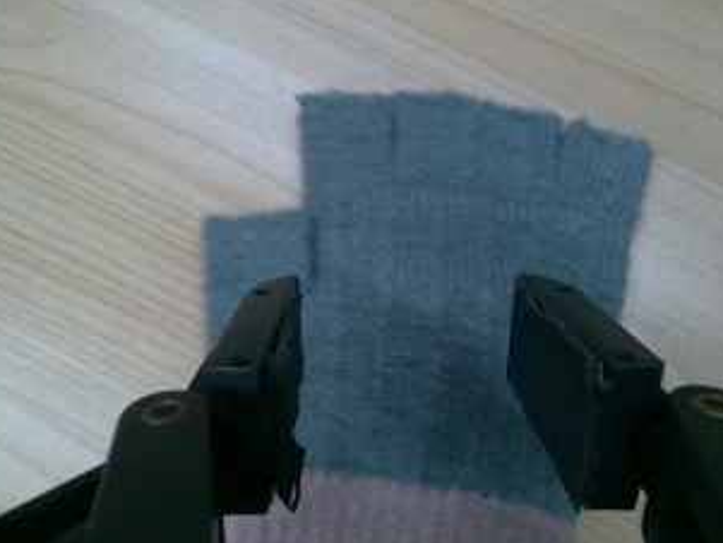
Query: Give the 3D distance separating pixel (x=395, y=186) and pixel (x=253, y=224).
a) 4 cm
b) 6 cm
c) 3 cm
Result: a
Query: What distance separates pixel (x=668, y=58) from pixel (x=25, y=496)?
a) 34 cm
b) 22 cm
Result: b
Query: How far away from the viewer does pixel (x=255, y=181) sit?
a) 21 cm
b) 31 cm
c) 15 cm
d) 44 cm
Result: c
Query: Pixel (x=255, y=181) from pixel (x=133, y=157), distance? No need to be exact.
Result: 4 cm
